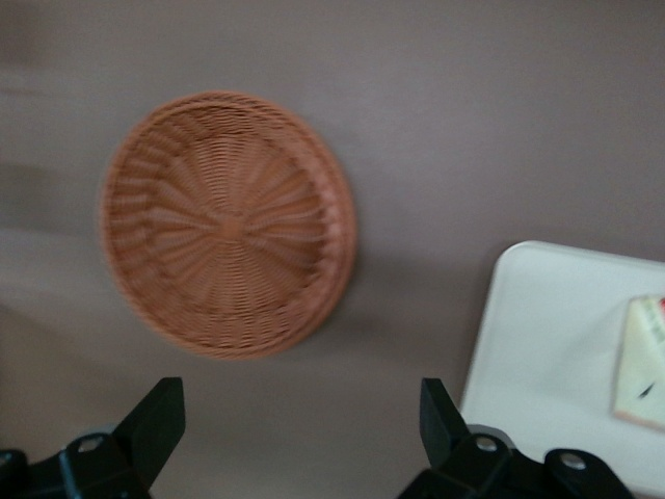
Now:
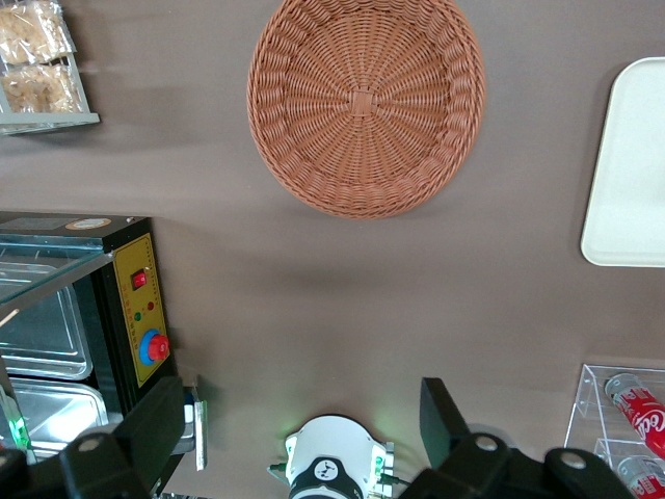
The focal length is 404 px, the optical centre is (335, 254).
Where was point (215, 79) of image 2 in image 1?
[84, 170]
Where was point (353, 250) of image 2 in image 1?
[208, 382]
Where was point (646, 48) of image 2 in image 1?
[533, 231]
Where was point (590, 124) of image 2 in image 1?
[474, 296]
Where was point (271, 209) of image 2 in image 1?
[124, 319]
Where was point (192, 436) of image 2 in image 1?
out of view
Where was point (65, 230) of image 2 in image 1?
out of view
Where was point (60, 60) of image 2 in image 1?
out of view
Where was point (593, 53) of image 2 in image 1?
[480, 225]
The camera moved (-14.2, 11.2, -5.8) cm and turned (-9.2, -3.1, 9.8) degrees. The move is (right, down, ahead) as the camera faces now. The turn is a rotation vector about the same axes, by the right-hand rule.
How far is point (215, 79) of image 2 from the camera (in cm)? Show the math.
Match in image 1: (84, 170)
Lens distortion: small
Without the rotation = (84, 170) rotated by (9.2, 3.1, -9.8) degrees = (88, 147)
Parallax in x = 88 - 215 = -127 px
Pixels from centre = 88 - 335 = -247 px
Depth = (focal length * move right - pixels from centre * move ahead) / parallax = (404 * (-14.2) - (-247) * (-5.8)) / (-127) = (-5736.8 - 1432.6) / (-127) = -7169.4 / (-127) = 56.5 cm
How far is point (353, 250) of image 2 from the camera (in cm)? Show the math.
Match in image 1: (208, 382)
Lens distortion: small
Without the rotation = (208, 382) rotated by (9.2, 3.1, -9.8) degrees = (253, 329)
Parallax in x = 253 - 353 = -100 px
Pixels from centre = 253 - 335 = -82 px
Depth = (focal length * move right - pixels from centre * move ahead) / parallax = (404 * (-14.2) - (-82) * (-5.8)) / (-100) = (-5736.8 - 475.6) / (-100) = -6212.4 / (-100) = 62.1 cm
